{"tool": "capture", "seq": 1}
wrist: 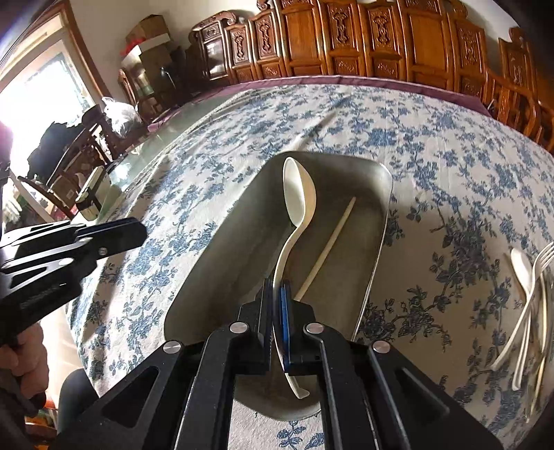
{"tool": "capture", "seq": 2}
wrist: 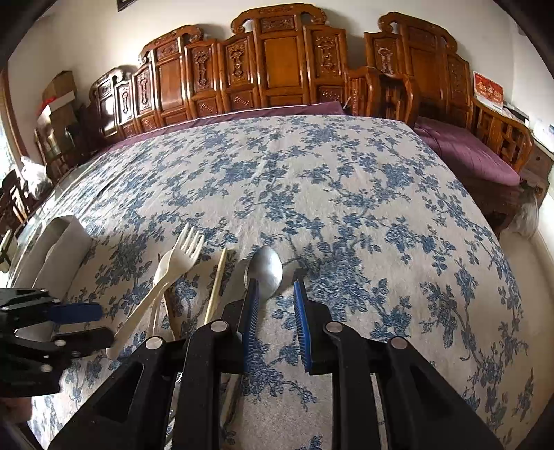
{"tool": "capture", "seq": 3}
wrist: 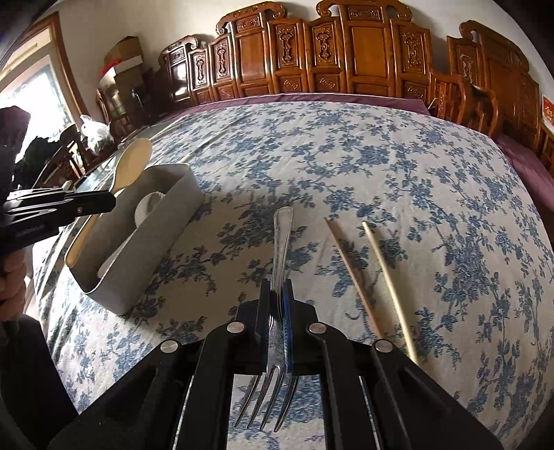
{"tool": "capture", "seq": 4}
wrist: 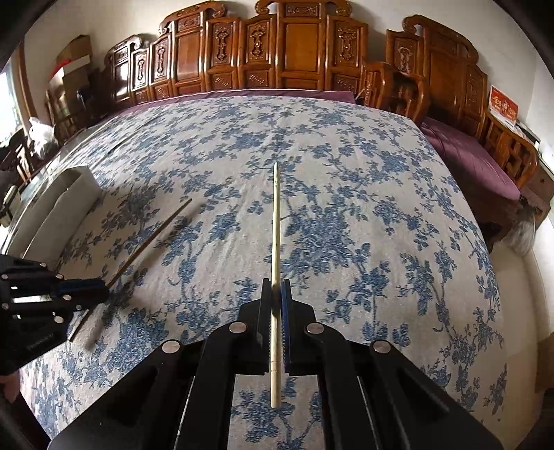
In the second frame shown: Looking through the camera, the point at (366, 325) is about 13.4 cm away.
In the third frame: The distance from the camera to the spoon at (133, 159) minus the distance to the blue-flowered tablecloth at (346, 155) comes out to -12.8 cm.
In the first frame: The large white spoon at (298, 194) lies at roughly 15.3 cm from the camera.
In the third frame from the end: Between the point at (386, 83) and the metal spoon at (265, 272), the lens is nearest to the metal spoon at (265, 272).
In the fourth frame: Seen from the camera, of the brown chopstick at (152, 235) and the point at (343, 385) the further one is the brown chopstick at (152, 235).
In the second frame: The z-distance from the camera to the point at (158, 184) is 31.3 cm.
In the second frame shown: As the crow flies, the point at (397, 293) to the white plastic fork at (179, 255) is 18.8 cm.
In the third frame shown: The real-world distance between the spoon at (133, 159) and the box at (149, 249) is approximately 9.7 cm.
